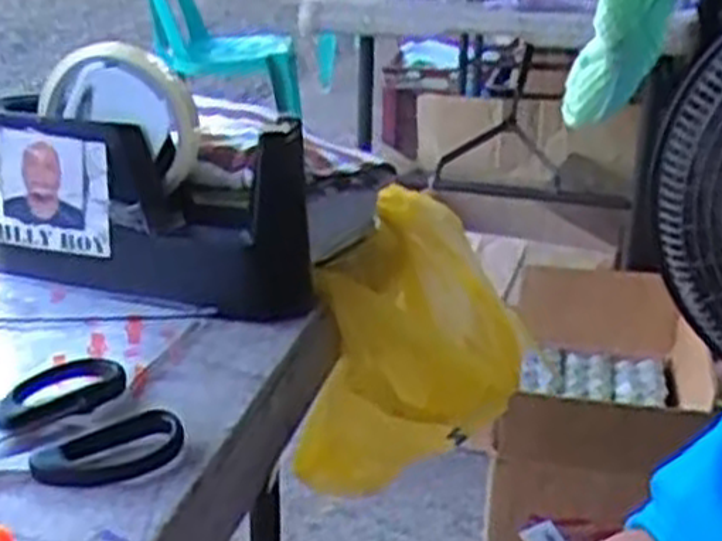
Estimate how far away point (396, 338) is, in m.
0.631
